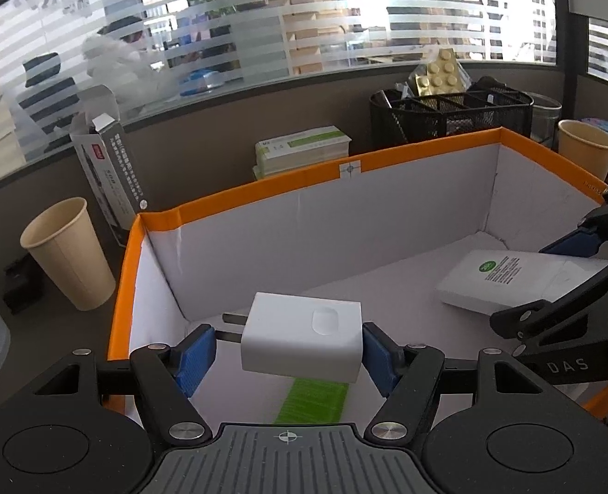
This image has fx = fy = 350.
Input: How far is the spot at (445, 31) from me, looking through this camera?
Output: Roughly 13.7 in.
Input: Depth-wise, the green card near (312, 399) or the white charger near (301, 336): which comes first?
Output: The closer one is the white charger.
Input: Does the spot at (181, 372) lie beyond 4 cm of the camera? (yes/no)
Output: yes
